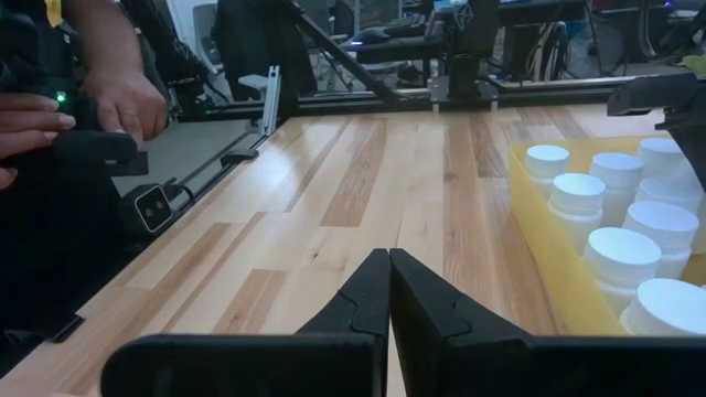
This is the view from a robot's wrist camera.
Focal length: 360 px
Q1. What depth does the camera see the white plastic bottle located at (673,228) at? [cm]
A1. around 21.9 cm

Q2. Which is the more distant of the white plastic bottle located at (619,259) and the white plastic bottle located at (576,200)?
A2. the white plastic bottle located at (576,200)

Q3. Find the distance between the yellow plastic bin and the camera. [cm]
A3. around 23.2 cm

